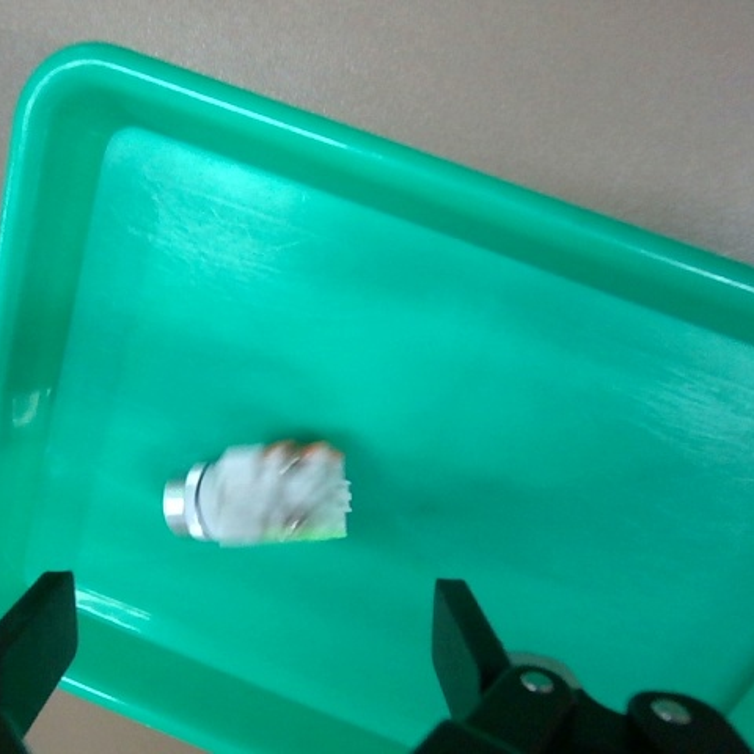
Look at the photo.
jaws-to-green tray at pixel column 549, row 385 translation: right 9.9 cm, up 5.7 cm and forward 5.4 cm
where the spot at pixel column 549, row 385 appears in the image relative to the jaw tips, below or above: above
